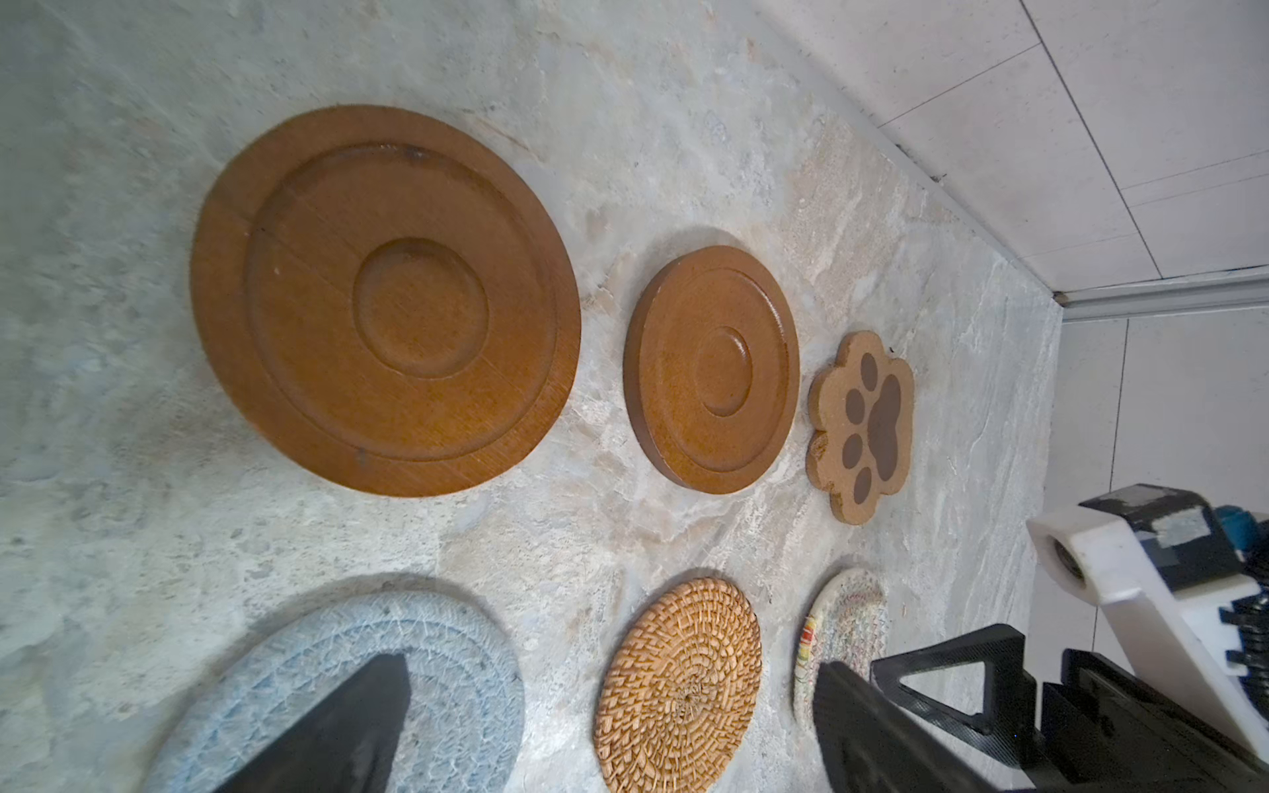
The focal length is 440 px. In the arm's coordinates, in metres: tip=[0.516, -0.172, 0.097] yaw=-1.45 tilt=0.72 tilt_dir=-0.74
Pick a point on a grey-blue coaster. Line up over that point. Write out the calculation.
Grey-blue coaster: pixel (464, 719)
Where the gripper would land: (479, 563)
Offset right in the image ≈ -0.006 m
Offset up in the image ≈ -0.050 m
Image right, in the arm's axes = (cos(yaw), sin(yaw)) = (cos(-1.45), sin(-1.45)) = (0.121, -0.993)
Image up, in the arm's axes = (-sin(yaw), cos(yaw)) = (0.993, 0.121)
Move = offset right × image right + offset up × image up = -0.006 × (0.121, -0.993) + (-0.050) × (0.993, 0.121) = (-0.050, 0.000) m
Goal = tip + move = (0.516, -0.172) + (-0.050, 0.000) = (0.466, -0.172) m
Distance to move = √((-0.050)² + 0.000²) = 0.050 m
Lined up already (within 0.02 m)? 0.050 ≥ 0.02, so no
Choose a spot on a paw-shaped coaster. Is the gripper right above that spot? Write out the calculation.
Paw-shaped coaster: pixel (861, 394)
Where the gripper would land: (479, 563)
Offset right in the image ≈ 0.245 m
Offset up in the image ≈ 0.063 m
Image right, in the arm's axes = (cos(yaw), sin(yaw)) = (cos(-1.45), sin(-1.45)) = (0.121, -0.993)
Image up, in the arm's axes = (-sin(yaw), cos(yaw)) = (0.993, 0.121)
Move = offset right × image right + offset up × image up = 0.245 × (0.121, -0.993) + 0.063 × (0.993, 0.121) = (0.092, -0.236) m
Goal = tip + move = (0.516, -0.172) + (0.092, -0.236) = (0.608, -0.408) m
Distance to move = √(0.092² + (-0.236)²) = 0.253 m
Lined up (within 0.02 m)? 0.253 ≥ 0.02, so no
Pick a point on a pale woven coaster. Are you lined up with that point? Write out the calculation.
Pale woven coaster: pixel (685, 673)
Where the gripper would land: (479, 563)
Offset right in the image ≈ 0.101 m
Offset up in the image ≈ -0.068 m
Image right, in the arm's axes = (cos(yaw), sin(yaw)) = (cos(-1.45), sin(-1.45)) = (0.121, -0.993)
Image up, in the arm's axes = (-sin(yaw), cos(yaw)) = (0.993, 0.121)
Move = offset right × image right + offset up × image up = 0.101 × (0.121, -0.993) + (-0.068) × (0.993, 0.121) = (-0.055, -0.109) m
Goal = tip + move = (0.516, -0.172) + (-0.055, -0.109) = (0.461, -0.281) m
Distance to move = √((-0.055)² + (-0.109)²) = 0.122 m
Lined up (within 0.02 m)? 0.122 ≥ 0.02, so no
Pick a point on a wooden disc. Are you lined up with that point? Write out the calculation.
Wooden disc: pixel (385, 287)
Where the gripper would land: (479, 563)
Offset right in the image ≈ -0.032 m
Offset up in the image ≈ 0.088 m
Image right, in the arm's axes = (cos(yaw), sin(yaw)) = (cos(-1.45), sin(-1.45)) = (0.121, -0.993)
Image up, in the arm's axes = (-sin(yaw), cos(yaw)) = (0.993, 0.121)
Move = offset right × image right + offset up × image up = -0.032 × (0.121, -0.993) + 0.088 × (0.993, 0.121) = (0.084, 0.042) m
Goal = tip + move = (0.516, -0.172) + (0.084, 0.042) = (0.600, -0.130) m
Distance to move = √(0.084² + 0.042²) = 0.094 m
Lined up (within 0.02 m)? 0.094 ≥ 0.02, so no
